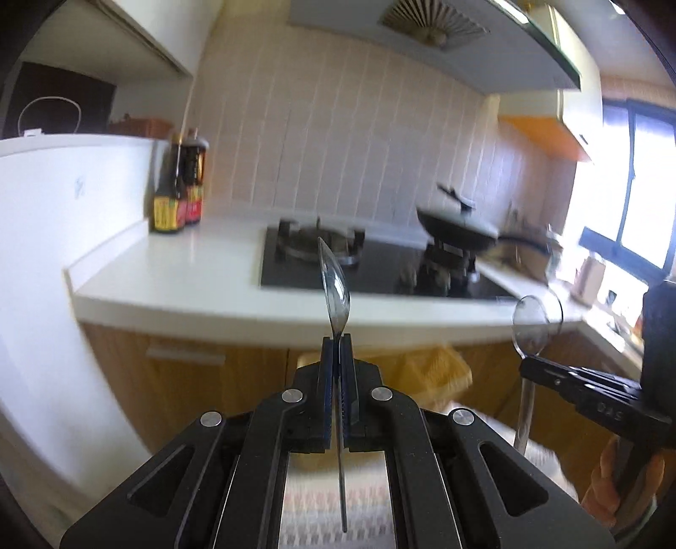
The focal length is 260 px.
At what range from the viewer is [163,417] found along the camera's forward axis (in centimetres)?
42.5

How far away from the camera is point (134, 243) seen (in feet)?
1.581

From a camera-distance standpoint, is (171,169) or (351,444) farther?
(171,169)

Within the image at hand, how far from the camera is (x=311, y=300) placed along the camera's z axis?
1.380ft

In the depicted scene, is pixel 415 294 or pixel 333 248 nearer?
pixel 415 294

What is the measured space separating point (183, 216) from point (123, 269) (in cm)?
27.9

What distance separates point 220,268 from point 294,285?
151 millimetres

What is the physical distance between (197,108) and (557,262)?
5.235ft

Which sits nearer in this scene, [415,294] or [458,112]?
[415,294]

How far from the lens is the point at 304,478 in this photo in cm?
24.5

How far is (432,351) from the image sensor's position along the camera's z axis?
29.3 centimetres

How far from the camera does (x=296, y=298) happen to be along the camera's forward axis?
0.418 meters

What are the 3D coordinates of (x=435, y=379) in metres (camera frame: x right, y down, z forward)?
(0.120, 0.122, 0.287)

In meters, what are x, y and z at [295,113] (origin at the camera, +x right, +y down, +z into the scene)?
(-0.143, -0.559, 0.737)

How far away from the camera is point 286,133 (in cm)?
76.2

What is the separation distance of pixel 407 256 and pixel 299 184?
0.437 m

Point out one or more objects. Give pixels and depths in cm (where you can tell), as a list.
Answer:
- clear plastic spoon (335, 287)
- dark pan (456, 232): 65.6 cm
- white kitchen counter (178, 275): 40.2 cm
- black hob (380, 270): 61.8 cm

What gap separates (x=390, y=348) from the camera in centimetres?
28.1
